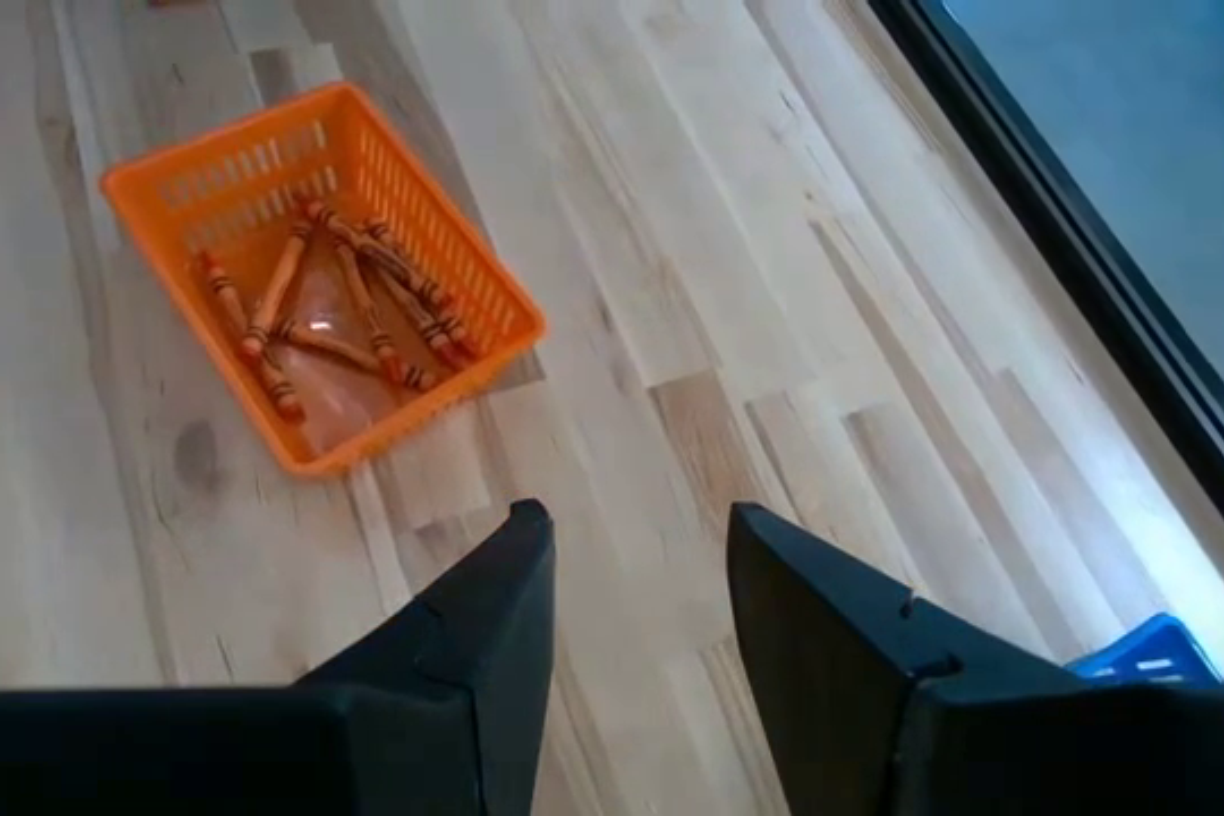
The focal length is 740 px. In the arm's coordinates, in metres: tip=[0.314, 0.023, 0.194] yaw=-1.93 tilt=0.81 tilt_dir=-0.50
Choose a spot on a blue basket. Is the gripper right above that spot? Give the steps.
Blue basket: pixel (1154, 656)
Where the gripper would land: (535, 671)
Offset right in the image ~ 0.245 m
Offset up in the image ~ 0.005 m
Image right, in the arm's axes = (cos(yaw), sin(yaw)) = (cos(-1.93), sin(-1.93)) = (-0.352, -0.936)
Image up, in the arm's axes = (-sin(yaw), cos(yaw)) = (0.936, -0.352)
Move = offset right * image right + offset up * image up = 0.245 * (-0.352, -0.936) + 0.005 * (0.936, -0.352) = (-0.082, -0.231) m
Target = tip + move = (0.314, 0.023) + (-0.082, -0.231) = (0.232, -0.208) m
Length of the move = sqrt((-0.082)**2 + (-0.231)**2) = 0.245 m
Lined up (within 0.02 m)? 0.245 >= 0.02, so no
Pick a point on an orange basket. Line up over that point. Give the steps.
Orange basket: pixel (198, 196)
Where the gripper would land: (535, 671)
Offset right in the image ~ -0.154 m
Offset up in the image ~ 0.186 m
Image right, in the arm's axes = (cos(yaw), sin(yaw)) = (cos(-1.93), sin(-1.93)) = (-0.352, -0.936)
Image up, in the arm's axes = (-sin(yaw), cos(yaw)) = (0.936, -0.352)
Move = offset right * image right + offset up * image up = -0.154 * (-0.352, -0.936) + 0.186 * (0.936, -0.352) = (0.228, 0.079) m
Target = tip + move = (0.314, 0.023) + (0.228, 0.079) = (0.542, 0.102) m
Length of the move = sqrt(0.228**2 + 0.079**2) = 0.241 m
Lined up to begin with (within 0.02 m)? 0.241 >= 0.02, so no
